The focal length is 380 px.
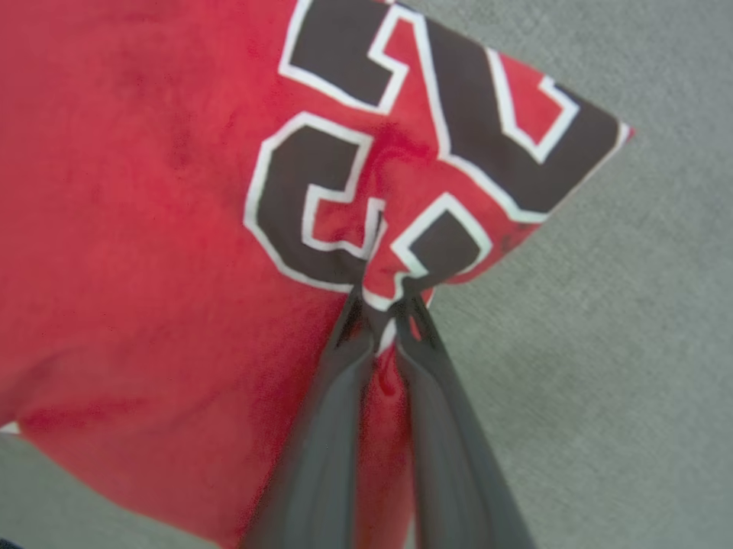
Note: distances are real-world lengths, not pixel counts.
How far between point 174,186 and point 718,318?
239 mm

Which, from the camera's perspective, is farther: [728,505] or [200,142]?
[728,505]

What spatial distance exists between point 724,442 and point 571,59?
0.214 m

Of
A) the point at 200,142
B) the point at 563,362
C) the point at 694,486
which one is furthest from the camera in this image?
the point at 694,486

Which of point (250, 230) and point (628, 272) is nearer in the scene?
point (250, 230)

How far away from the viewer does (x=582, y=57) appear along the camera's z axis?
0.448 feet

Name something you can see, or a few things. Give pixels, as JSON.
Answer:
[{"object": "lettering", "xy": [473, 123]}, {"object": "garment", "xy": [84, 228]}]

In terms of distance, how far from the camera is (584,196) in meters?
0.142

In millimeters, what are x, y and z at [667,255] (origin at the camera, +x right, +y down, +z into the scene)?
(133, -8, 159)

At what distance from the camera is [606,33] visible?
0.139m

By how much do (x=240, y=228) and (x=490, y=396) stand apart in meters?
0.111

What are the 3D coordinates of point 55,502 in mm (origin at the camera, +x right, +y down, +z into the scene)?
(-103, 76, 122)

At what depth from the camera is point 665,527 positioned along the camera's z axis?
0.186 metres

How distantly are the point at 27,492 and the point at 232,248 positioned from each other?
0.365 ft

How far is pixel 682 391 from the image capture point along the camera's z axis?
0.567 feet

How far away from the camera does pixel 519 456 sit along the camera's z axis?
153mm

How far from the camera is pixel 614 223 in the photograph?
14.8 cm

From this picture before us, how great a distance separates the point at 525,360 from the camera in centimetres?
14.5
